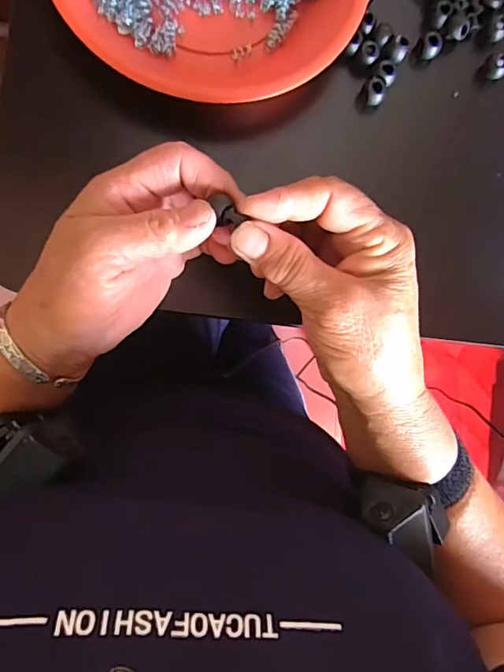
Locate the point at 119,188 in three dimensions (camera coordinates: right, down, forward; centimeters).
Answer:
(-6.2, -6.9, 22.1)

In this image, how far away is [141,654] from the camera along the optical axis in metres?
0.16

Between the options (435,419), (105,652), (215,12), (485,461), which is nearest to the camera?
(105,652)

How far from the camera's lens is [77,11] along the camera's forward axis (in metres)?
0.27

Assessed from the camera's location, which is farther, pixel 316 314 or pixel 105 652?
pixel 316 314

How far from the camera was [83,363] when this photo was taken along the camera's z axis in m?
0.26

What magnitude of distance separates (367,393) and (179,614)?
0.13 m

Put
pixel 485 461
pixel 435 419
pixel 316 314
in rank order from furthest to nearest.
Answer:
pixel 485 461 → pixel 435 419 → pixel 316 314

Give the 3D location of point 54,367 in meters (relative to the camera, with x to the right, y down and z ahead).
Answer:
(-0.102, 0.016, 0.246)

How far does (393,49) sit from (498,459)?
1.655ft

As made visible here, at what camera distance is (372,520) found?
0.775 feet

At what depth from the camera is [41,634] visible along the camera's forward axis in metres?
0.16

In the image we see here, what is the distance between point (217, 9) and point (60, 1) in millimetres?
93

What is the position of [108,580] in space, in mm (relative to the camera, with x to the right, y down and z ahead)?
(-61, 104, 202)

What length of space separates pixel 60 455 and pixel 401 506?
0.560ft

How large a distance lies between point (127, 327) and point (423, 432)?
6.63 inches

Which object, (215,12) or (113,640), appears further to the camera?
(215,12)

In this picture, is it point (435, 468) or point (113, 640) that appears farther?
point (435, 468)

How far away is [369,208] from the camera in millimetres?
222

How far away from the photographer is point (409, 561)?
0.23m

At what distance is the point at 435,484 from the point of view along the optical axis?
258mm

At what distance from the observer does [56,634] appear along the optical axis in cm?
15.8

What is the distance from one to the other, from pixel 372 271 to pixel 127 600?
7.03 inches
